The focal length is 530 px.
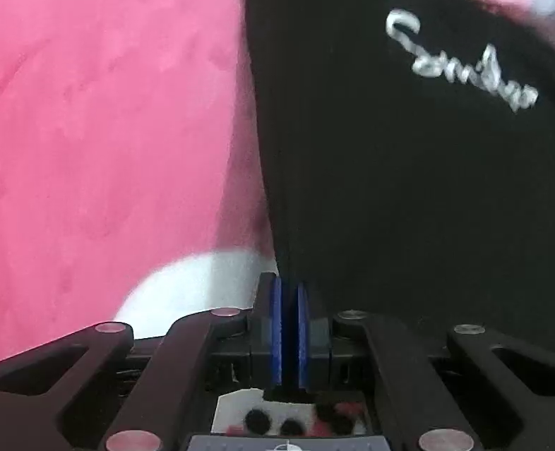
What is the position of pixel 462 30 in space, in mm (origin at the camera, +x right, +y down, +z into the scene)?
(194, -200, 497)

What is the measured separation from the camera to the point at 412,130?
34.4 centimetres

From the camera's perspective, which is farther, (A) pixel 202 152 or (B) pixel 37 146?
(A) pixel 202 152

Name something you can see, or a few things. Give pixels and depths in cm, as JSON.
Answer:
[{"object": "pink bedspread", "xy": [19, 98], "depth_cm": 22.6}, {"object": "black garment", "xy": [464, 154], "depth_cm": 34.9}]

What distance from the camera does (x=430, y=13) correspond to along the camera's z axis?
1.617 feet

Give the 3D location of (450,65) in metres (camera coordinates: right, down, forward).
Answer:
(0.156, -0.142, 0.440)

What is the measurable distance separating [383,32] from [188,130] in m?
0.246

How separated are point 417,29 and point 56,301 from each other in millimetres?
414

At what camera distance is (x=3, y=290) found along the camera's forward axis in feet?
0.562

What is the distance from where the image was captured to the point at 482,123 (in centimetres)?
39.2

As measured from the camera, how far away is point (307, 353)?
0.103m

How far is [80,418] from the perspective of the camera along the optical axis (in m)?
0.072

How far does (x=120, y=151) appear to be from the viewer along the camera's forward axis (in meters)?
0.234

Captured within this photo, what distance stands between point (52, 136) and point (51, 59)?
59 millimetres

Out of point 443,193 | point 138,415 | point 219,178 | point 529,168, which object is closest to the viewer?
point 138,415

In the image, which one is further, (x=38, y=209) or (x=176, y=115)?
(x=176, y=115)

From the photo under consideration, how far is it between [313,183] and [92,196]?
0.369 feet

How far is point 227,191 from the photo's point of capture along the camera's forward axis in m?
0.244
